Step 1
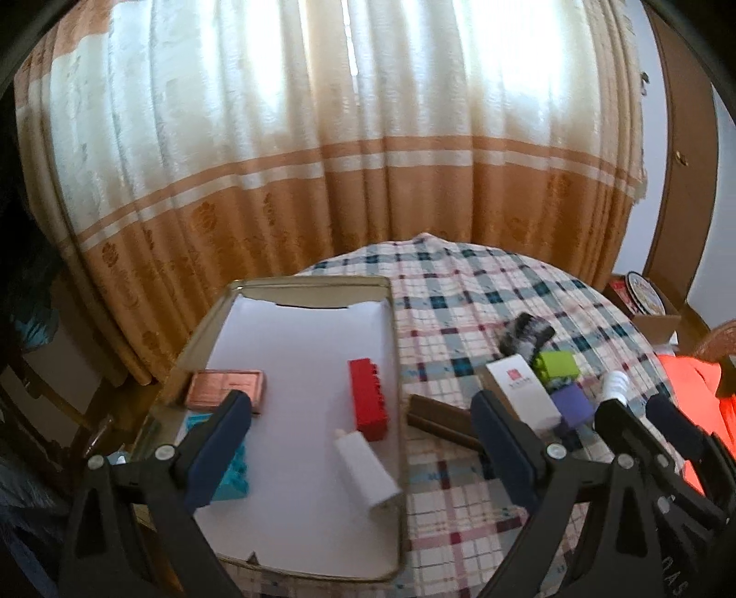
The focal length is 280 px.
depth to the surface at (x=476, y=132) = 48.5 centimetres.
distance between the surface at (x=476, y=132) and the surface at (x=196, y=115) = 64.1 centimetres.
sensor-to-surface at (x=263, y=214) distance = 56.4 centimetres.
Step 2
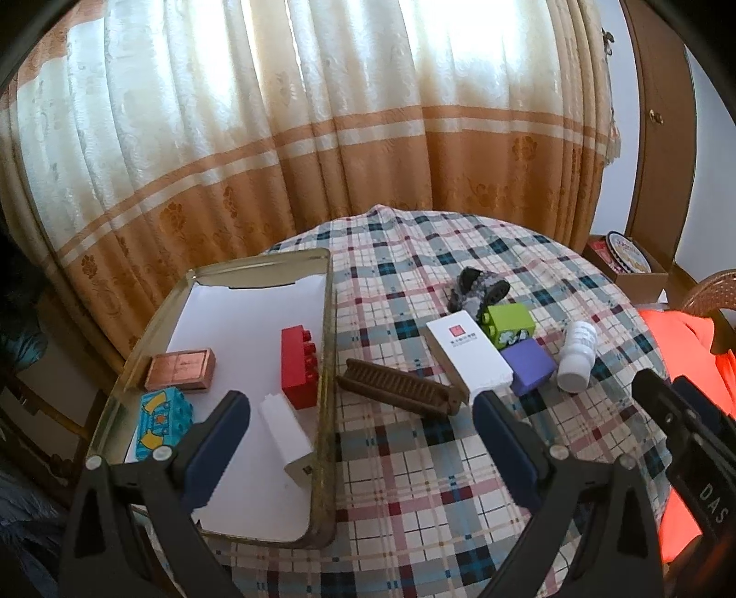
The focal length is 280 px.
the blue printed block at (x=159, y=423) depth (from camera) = 16.3 centimetres.
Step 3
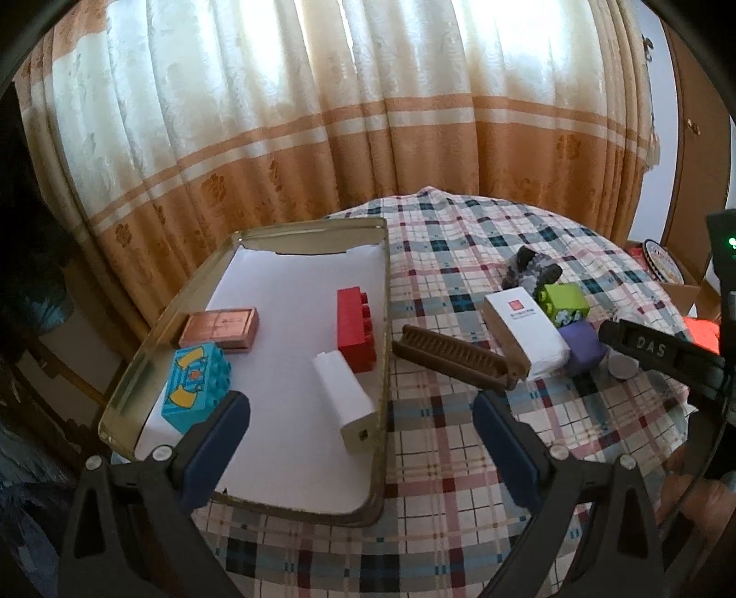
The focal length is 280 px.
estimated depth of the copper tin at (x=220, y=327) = 23.0 centimetres.
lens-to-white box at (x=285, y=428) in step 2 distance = 15.3 centimetres.
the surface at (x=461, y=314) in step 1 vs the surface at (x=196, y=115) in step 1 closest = The surface at (x=461, y=314) in step 1.
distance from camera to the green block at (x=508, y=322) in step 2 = 21.3 centimetres.
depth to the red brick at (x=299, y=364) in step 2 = 20.3 centimetres.
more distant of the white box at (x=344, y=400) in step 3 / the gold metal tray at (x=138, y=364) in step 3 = The gold metal tray.
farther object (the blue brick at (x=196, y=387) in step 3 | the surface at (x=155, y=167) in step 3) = The surface at (x=155, y=167) in step 3.
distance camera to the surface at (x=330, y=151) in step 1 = 51.7 centimetres.
